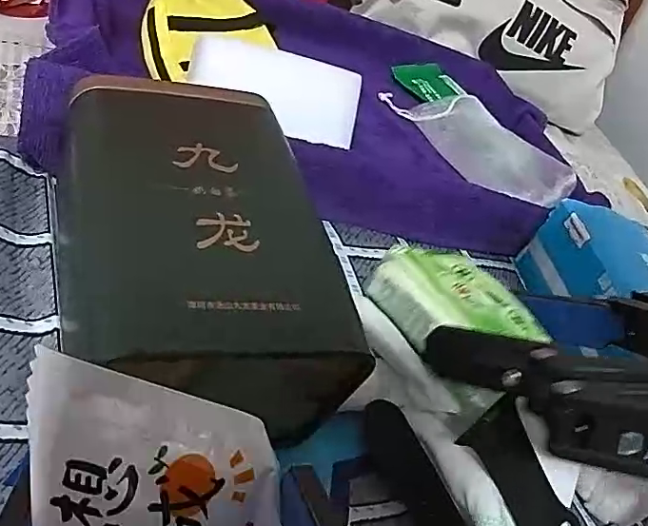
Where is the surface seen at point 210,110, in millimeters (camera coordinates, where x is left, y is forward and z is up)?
(38, 201, 55)

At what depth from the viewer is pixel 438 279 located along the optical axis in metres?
0.229

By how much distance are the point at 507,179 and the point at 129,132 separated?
0.280 meters

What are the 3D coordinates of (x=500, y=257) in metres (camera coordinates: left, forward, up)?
(-0.105, 0.336, 0.005)

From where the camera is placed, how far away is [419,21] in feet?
1.501

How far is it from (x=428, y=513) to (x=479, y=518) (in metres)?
0.019

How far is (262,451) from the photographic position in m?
0.110

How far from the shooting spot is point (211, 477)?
101 millimetres

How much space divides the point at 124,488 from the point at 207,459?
0.017 m

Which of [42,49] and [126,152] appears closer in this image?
[126,152]

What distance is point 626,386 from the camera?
14.9 centimetres

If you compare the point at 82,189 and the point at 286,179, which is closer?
the point at 82,189

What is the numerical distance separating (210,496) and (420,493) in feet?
0.370

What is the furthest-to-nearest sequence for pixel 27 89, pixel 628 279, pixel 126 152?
pixel 628 279 > pixel 27 89 > pixel 126 152

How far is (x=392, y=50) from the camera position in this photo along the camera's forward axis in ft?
1.458

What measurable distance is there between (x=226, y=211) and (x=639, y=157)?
0.767 metres

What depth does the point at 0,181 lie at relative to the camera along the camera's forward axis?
0.202 meters

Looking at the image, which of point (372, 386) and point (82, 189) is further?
point (372, 386)

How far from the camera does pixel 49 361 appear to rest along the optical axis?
8.6 cm

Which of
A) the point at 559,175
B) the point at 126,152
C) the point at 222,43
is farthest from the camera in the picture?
the point at 559,175

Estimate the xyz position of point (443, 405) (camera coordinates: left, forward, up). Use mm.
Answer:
(-45, 206, -50)

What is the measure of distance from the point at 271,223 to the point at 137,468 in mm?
95

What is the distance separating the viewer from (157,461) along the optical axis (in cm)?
9.4
